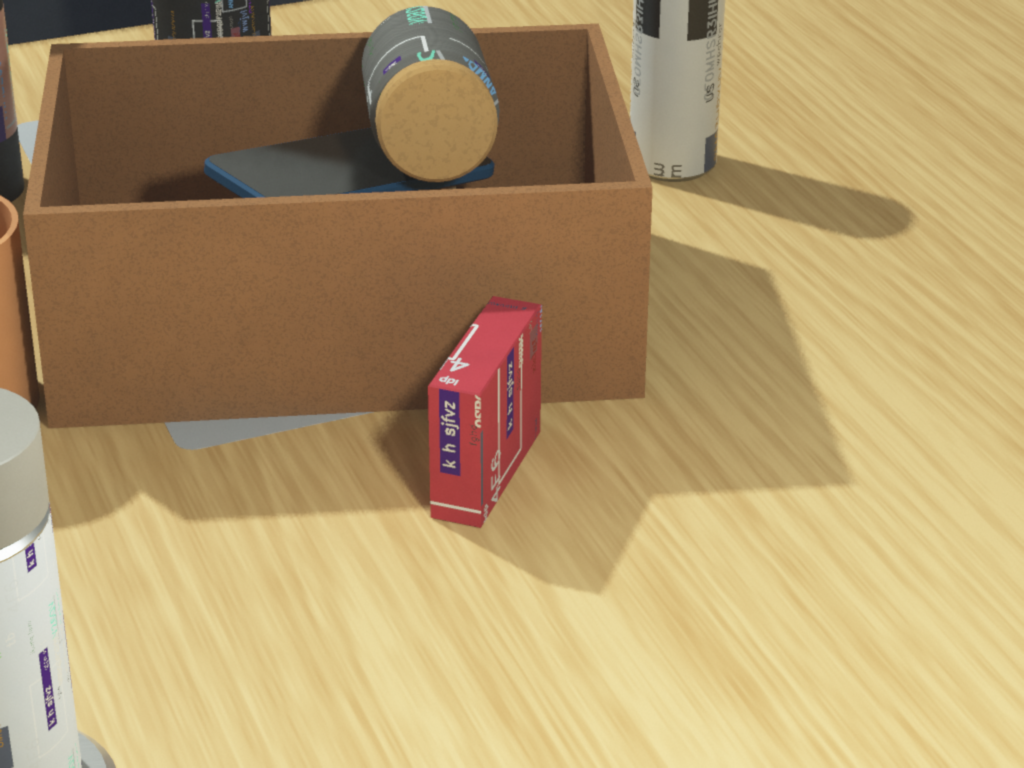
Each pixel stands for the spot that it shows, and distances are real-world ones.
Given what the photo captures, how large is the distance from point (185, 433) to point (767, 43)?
0.586 metres

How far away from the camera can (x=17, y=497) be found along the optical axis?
2.497 ft

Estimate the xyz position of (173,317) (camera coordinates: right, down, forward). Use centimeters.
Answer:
(-16.5, -3.2, 115.3)

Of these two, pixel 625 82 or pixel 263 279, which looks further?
pixel 625 82

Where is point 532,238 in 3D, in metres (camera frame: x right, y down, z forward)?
(0.010, -0.071, 1.149)

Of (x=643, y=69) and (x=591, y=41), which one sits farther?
(x=643, y=69)

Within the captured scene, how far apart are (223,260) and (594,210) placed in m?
0.181

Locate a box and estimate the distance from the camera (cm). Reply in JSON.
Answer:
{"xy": [485, 411], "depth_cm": 108.0}

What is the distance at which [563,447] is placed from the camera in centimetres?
116.6

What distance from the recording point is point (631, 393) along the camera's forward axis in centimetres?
120.2

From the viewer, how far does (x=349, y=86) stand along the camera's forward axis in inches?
51.48

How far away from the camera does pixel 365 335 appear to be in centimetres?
116.9

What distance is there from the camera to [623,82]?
1.531m

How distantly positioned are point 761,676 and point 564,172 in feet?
1.385

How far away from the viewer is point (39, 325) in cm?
114.8

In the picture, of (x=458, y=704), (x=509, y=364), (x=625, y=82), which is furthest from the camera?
(x=625, y=82)

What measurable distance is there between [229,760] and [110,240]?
284 mm

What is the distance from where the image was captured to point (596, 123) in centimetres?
128.5
